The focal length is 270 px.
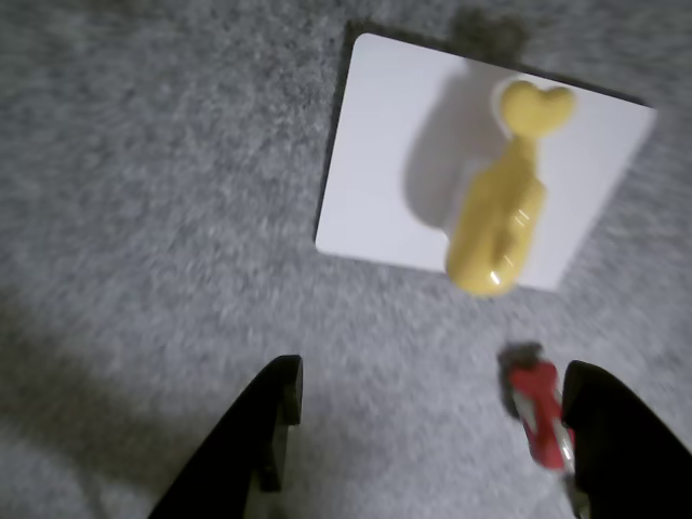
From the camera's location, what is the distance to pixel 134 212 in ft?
0.584

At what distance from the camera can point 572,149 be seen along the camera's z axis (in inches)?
6.09

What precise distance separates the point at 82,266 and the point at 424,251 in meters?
0.250

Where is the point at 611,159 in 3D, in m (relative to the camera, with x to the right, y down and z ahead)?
(0.163, -0.060, 0.157)

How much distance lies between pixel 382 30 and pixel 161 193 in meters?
0.160

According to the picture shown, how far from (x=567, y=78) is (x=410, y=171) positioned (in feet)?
0.311

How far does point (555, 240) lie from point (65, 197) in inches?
12.96

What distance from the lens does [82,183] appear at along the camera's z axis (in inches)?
6.71

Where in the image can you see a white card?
(377, 172)

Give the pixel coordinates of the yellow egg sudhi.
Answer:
[503,211]

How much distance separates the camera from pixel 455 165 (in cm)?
16.4

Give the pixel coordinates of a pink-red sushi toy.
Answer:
[537, 408]

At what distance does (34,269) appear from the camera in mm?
197

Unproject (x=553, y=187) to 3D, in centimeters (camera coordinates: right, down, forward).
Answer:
(13.4, -4.5, 16.5)

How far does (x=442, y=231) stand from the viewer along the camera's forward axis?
0.183 metres

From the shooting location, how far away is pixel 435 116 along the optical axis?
5.99 inches

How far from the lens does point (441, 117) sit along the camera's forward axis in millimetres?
152
